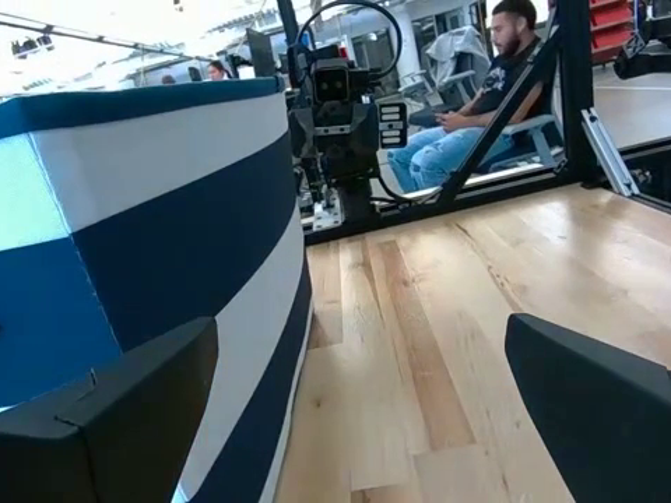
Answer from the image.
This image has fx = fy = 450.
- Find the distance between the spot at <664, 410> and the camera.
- Approximately 2.6 inches
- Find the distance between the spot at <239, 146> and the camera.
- Approximately 10.0 inches
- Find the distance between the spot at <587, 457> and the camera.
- Approximately 3.2 inches
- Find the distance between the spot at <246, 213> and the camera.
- Approximately 10.2 inches
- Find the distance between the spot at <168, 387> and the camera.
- Approximately 3.0 inches
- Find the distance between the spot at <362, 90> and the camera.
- Approximately 23.3 inches
